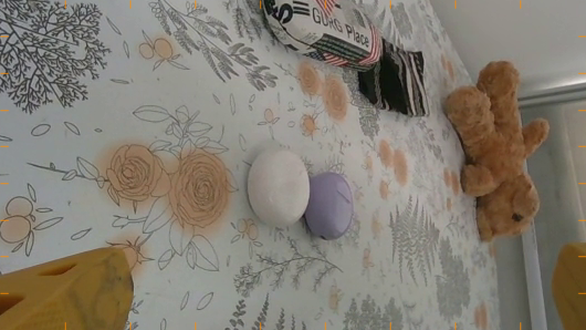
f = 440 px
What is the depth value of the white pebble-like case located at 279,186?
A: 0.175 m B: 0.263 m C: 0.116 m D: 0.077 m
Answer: B
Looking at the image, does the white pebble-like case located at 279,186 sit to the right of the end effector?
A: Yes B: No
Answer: B
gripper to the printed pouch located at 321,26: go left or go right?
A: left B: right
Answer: A
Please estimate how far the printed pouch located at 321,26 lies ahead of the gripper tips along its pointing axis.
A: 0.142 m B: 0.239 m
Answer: B
